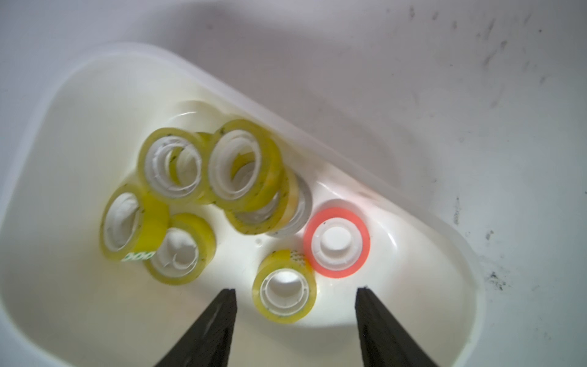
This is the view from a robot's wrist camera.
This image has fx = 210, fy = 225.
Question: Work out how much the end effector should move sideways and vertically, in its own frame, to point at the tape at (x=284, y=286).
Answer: Left: 0.9cm / down: 6.1cm.

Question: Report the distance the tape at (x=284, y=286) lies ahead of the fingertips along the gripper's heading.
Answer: 5.4cm.

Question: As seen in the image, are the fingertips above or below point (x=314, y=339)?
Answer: Above.

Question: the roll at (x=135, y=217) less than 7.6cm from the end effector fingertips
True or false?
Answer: False.

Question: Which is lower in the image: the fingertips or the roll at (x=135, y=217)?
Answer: The fingertips.

